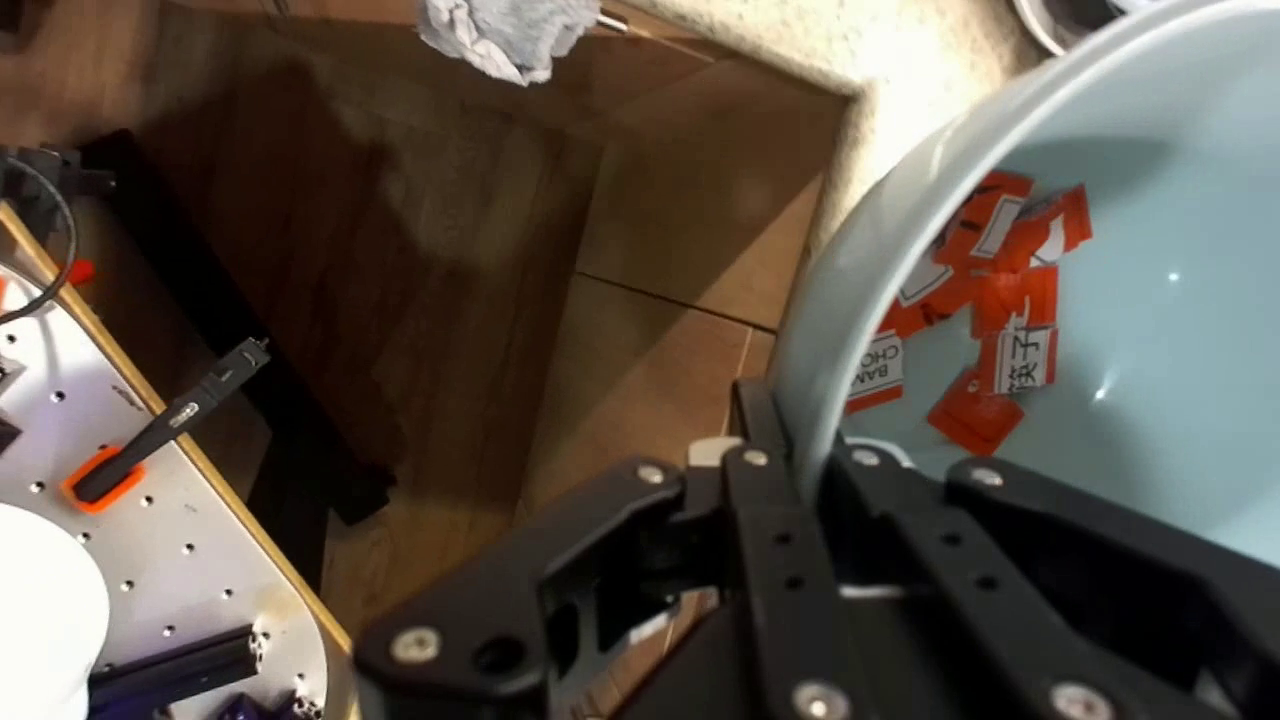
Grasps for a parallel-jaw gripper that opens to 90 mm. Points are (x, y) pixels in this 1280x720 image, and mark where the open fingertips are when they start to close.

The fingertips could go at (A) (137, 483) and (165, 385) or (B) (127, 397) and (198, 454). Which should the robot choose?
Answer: B

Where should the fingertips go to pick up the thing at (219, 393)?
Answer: [[122, 419], [171, 459]]

